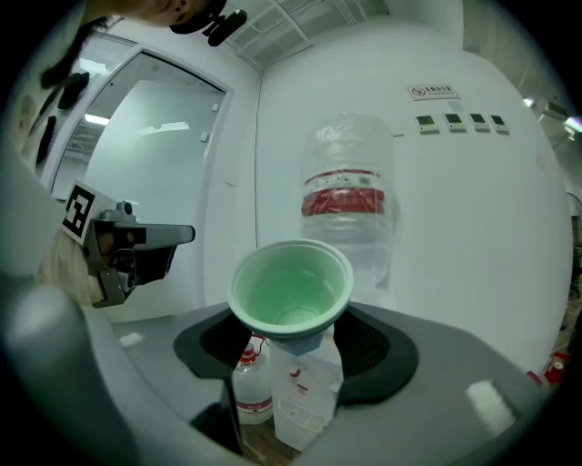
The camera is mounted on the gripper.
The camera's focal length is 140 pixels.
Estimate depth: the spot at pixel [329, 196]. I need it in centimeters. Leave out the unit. 30.4
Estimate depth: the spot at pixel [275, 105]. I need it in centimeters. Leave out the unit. 85.6
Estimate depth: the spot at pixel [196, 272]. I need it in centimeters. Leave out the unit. 73.7
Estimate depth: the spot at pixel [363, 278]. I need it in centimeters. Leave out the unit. 27.9
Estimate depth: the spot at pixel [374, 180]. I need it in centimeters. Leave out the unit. 28.4
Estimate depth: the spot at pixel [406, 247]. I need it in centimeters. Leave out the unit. 39.2
